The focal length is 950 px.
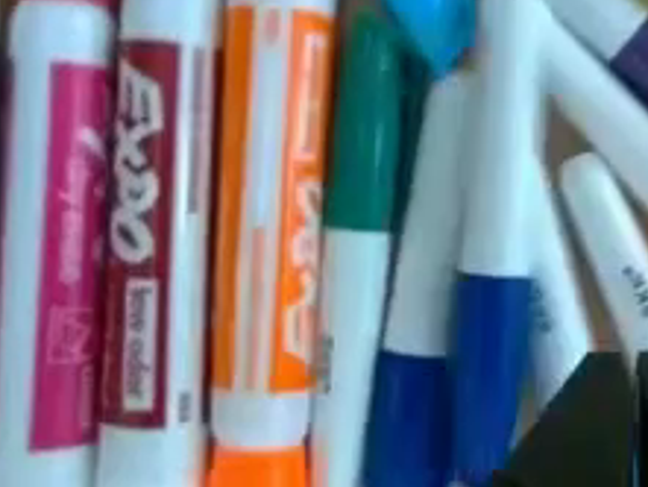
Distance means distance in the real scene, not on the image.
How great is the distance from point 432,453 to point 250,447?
31 mm

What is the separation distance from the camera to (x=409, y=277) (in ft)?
0.570

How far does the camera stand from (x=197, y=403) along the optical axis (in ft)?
0.582

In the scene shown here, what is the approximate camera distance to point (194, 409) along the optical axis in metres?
0.177

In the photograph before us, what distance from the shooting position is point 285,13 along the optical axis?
170 millimetres

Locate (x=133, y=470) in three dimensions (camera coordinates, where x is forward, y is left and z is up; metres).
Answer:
(0.175, 0.031, -0.039)

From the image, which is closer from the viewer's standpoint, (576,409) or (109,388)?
(576,409)

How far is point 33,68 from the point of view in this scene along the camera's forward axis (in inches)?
6.89

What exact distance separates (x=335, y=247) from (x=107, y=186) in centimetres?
4.0

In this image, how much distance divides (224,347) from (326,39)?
57 mm

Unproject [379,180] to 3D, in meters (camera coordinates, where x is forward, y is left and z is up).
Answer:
(0.173, -0.010, 0.011)

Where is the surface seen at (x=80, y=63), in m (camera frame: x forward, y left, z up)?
(0.175, 0.039, 0.030)

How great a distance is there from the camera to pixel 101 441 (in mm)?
179

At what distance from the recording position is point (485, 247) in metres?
0.165

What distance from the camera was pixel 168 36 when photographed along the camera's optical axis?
17.3 cm

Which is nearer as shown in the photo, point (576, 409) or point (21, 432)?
point (576, 409)

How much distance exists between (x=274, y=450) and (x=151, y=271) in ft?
0.121

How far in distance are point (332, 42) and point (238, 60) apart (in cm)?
2.0

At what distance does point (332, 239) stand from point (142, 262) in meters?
0.032

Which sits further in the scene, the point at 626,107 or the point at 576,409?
the point at 626,107

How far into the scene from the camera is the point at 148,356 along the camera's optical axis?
174 millimetres
